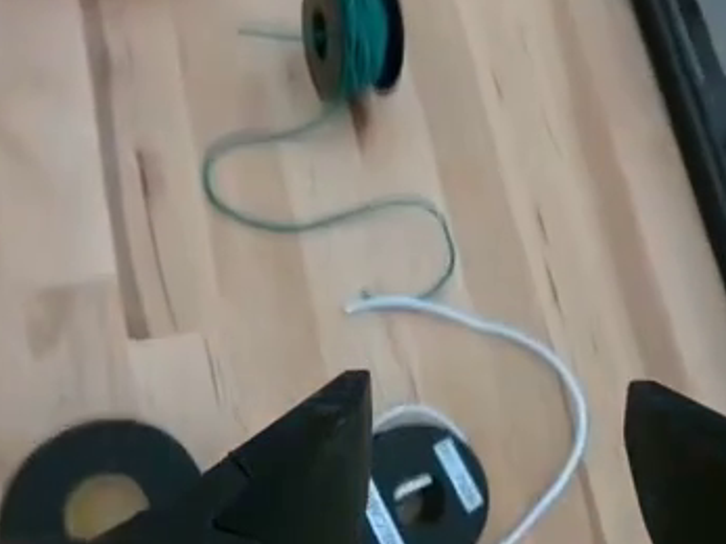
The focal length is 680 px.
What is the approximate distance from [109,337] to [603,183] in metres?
0.299

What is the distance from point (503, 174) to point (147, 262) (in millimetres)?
205

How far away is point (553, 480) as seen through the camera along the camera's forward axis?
353 millimetres

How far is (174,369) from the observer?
32.6cm

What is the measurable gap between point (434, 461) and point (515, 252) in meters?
0.140

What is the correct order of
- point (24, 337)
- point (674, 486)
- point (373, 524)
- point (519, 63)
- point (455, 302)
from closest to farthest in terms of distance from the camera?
point (674, 486) < point (373, 524) < point (24, 337) < point (455, 302) < point (519, 63)

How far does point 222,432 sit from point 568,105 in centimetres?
29.1

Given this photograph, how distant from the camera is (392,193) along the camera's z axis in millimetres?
381

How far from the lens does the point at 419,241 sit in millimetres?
376

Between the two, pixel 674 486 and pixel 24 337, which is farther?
pixel 24 337

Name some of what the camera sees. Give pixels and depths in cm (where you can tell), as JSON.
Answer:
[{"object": "round black-and-white reel", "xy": [419, 515], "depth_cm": 29.9}, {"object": "teal-green cord", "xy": [367, 38]}, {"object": "white cord", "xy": [580, 417]}, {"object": "black tape ring", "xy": [93, 482]}]

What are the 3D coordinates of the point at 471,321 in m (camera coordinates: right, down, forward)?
(0.061, 0.027, 0.367)

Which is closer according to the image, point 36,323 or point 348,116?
point 36,323

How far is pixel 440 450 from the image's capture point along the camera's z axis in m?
0.310

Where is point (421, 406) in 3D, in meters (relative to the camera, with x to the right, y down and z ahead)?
(0.031, 0.070, 0.347)

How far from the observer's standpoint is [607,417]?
37.2 cm

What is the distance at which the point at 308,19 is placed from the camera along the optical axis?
1.214 ft

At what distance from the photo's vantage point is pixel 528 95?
0.426 metres
